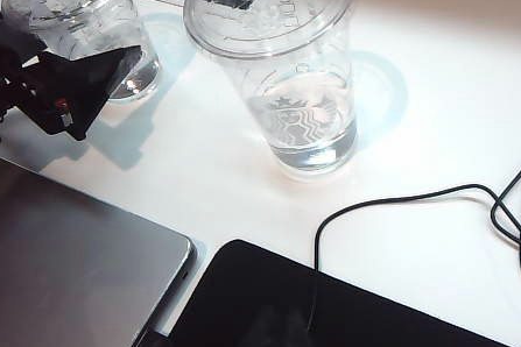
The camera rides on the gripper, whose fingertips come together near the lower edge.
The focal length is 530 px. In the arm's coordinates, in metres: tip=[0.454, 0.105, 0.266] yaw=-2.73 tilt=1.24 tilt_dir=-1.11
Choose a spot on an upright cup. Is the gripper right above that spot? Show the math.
Upright cup: pixel (79, 12)
Spot straight below the gripper: below the picture
Gap right in the picture ≈ -0.194 m
Gap up in the picture ≈ 0.266 m
Picture right, in the arm's axes = (cos(yaw), sin(yaw)) = (cos(-2.73), sin(-2.73)) = (-0.916, -0.400)
Picture up, in the arm's axes = (-sin(yaw), cos(yaw)) = (0.400, -0.916)
Move = gap right × picture right + gap up × picture up = -0.194 × (-0.916, -0.400) + 0.266 × (0.400, -0.916) = (0.284, -0.166) m
Target = tip + move = (0.454, 0.105) + (0.284, -0.166) = (0.738, -0.061) m
Length of the move = √(0.284² + (-0.166)²) = 0.329 m
Lined up (within 0.02 m)? 0.329 ≥ 0.02, so no
